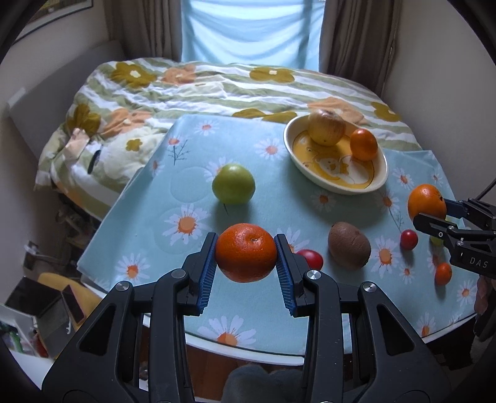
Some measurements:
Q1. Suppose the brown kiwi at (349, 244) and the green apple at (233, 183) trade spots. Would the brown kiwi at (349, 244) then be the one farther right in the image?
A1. No

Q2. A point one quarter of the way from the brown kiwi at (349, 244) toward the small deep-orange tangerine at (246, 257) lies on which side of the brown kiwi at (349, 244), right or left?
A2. Left

